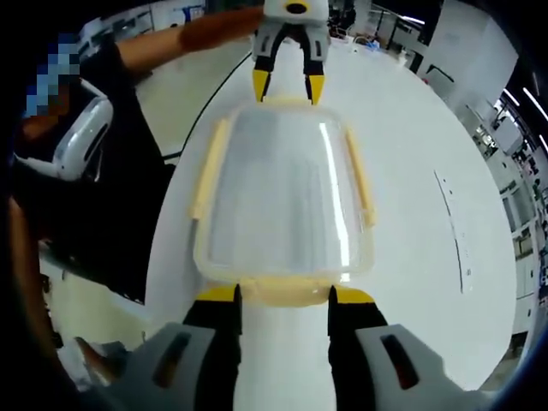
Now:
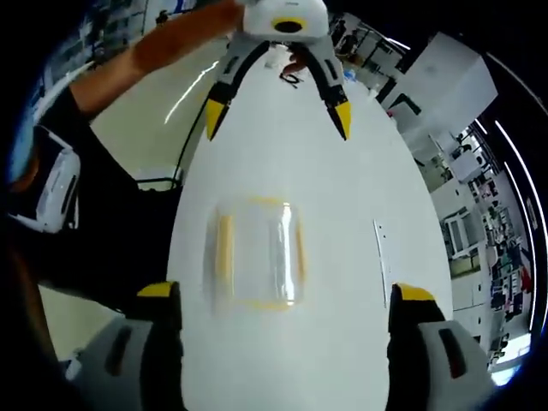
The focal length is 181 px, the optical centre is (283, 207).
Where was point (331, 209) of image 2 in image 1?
[381, 152]
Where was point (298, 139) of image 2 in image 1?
[328, 88]
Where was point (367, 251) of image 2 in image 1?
[435, 208]
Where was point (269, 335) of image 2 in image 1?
[291, 335]
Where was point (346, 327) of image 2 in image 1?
[414, 322]
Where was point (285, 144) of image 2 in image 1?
hidden
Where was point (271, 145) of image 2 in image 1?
[297, 93]
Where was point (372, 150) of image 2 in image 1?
[414, 104]
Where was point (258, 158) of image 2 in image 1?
hidden
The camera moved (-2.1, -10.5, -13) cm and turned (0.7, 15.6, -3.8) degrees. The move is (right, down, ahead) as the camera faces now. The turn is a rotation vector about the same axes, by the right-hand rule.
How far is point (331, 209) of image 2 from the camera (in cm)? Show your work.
In image 1: (381, 152)
Lens distortion: too large to triangulate
Depth by eye ≈ 50.1 cm
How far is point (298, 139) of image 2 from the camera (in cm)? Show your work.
In image 1: (328, 88)
Lens distortion: too large to triangulate
Depth by eye ≈ 59.5 cm
